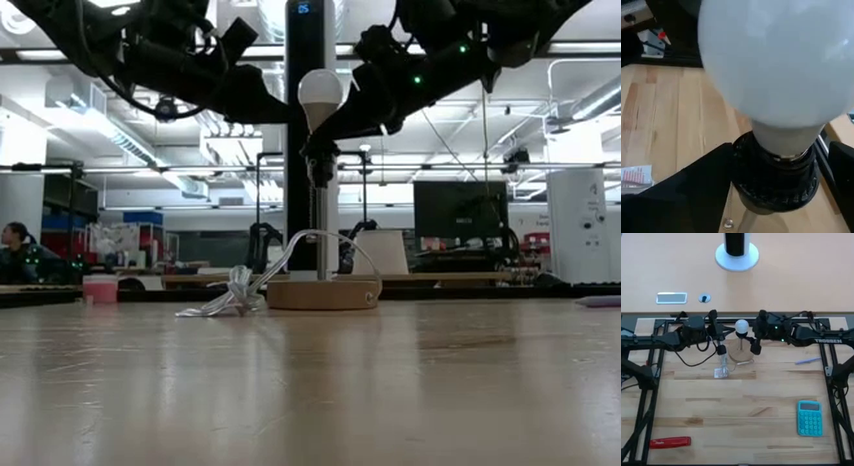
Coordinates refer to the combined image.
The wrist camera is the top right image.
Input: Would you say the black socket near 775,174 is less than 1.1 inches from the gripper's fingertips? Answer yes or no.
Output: Yes
